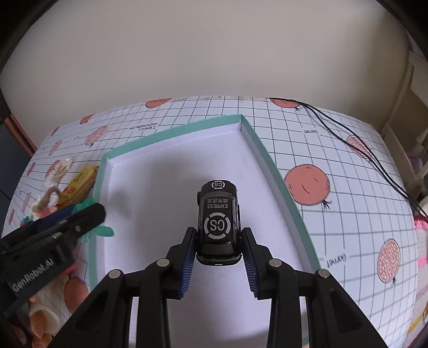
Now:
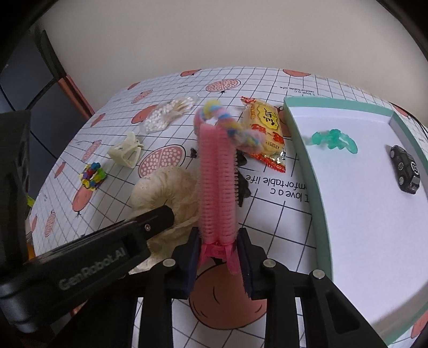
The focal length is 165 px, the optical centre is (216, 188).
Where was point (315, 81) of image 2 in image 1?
[169, 107]
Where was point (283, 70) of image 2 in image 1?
[146, 103]
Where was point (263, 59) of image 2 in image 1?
[135, 95]
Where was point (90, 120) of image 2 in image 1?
[27, 168]
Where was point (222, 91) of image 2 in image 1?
[91, 144]
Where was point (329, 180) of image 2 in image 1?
[118, 223]
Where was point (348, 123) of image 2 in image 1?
[166, 153]
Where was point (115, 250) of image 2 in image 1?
on the gripper
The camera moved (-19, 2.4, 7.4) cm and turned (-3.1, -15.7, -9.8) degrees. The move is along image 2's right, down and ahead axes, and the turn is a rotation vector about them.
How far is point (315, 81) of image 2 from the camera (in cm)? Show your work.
In image 1: (169, 107)
Lens distortion: too large to triangulate
Estimated depth: about 24.5 cm
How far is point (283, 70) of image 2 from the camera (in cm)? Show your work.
In image 1: (146, 103)
Lens distortion: too large to triangulate
Estimated depth: about 28.4 cm
